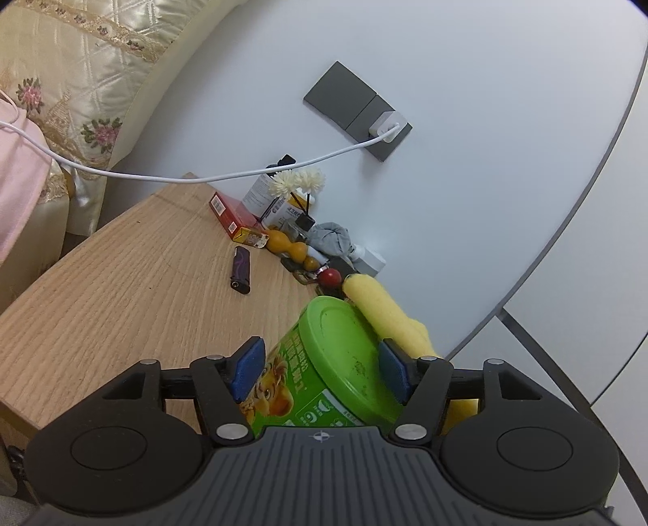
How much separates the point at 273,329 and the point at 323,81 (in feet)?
1.165

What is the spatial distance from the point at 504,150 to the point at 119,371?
24.69 inches

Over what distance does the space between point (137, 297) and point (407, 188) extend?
43.5 centimetres

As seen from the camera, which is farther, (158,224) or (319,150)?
(319,150)

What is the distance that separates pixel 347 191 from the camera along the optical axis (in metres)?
0.472

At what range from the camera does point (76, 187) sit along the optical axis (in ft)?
0.945

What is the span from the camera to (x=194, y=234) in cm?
28.3

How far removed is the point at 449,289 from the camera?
0.584 m

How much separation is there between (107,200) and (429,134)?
54.8cm

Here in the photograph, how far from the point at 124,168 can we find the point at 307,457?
19.97 inches

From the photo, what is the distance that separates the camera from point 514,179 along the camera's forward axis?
0.492 m

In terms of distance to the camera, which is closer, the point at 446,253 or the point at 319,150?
the point at 319,150

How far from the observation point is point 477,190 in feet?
1.625

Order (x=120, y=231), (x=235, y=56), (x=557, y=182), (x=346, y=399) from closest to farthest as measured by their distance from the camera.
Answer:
(x=346, y=399) < (x=120, y=231) < (x=235, y=56) < (x=557, y=182)

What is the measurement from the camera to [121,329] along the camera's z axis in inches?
5.44

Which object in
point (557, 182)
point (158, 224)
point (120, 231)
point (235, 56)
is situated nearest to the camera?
point (120, 231)

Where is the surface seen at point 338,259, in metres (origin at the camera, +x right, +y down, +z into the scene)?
(0.024, -0.014, 0.433)

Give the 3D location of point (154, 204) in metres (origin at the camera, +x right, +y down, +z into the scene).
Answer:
(-0.171, -0.067, 0.272)

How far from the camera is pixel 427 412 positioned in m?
0.067

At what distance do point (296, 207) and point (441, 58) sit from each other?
352 mm

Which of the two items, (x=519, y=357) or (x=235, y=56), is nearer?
(x=235, y=56)

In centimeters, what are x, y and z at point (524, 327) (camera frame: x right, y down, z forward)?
(43.5, 12.4, 53.8)

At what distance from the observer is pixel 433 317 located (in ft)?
2.001
